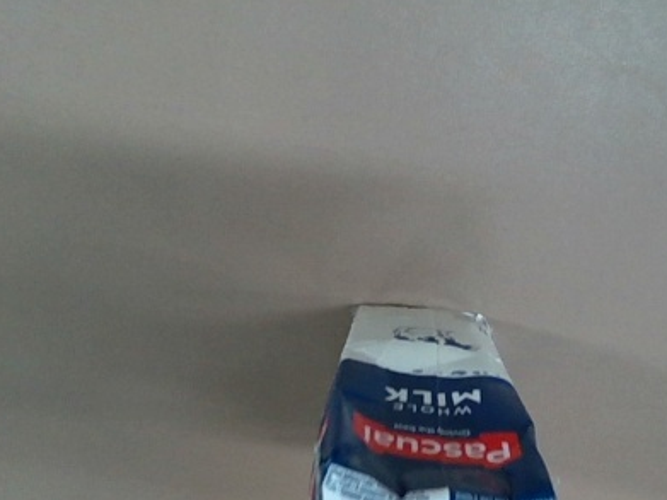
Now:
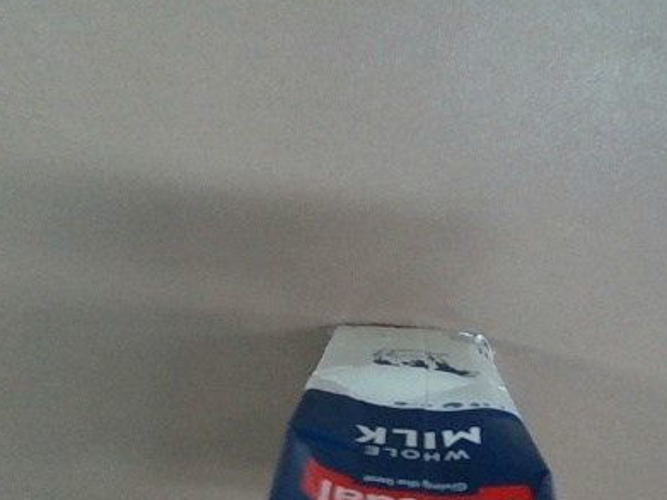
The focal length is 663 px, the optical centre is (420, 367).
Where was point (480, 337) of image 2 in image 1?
[480, 316]
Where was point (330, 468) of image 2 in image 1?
[368, 417]
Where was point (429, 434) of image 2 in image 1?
[440, 394]
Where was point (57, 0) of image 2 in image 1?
[127, 27]
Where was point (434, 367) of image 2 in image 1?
[443, 342]
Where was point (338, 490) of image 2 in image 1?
[376, 433]
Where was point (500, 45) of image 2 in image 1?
[502, 70]
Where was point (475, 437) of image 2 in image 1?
[476, 397]
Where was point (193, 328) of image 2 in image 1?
[236, 306]
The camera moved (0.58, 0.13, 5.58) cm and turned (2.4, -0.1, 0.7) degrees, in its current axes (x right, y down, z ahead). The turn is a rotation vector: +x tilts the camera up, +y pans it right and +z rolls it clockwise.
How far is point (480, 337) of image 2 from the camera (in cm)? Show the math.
Same point in image 1: (480, 316)
Lens distortion: small
With the camera's turn undone = (480, 316) rotated by (-2.4, 0.1, -0.7) degrees = (481, 343)
Parallax in y = 343 - 337 = 6 px, too small to triangulate
Estimated depth ≈ 31.0 cm
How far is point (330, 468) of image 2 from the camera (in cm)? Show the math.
Same point in image 1: (368, 417)
Lens distortion: small
With the camera's turn undone = (368, 417) rotated by (-2.4, 0.1, -0.7) degrees = (370, 446)
Parallax in x = 370 - 330 = 40 px
Pixels from centre = 370 - 420 = -50 px
Depth = (focal length × move right - pixels from centre × move ahead) / parallax = (663 × 0.58 - (-50) × 5.58) / 40 = (384.54 - (-279)) / 40 = 663.54 / 40 = 16.6 cm
